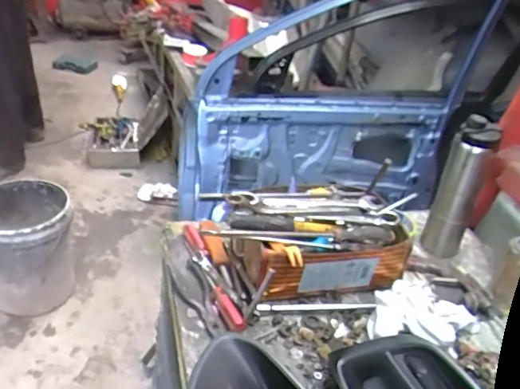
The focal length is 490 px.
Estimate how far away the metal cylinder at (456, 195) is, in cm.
83.5
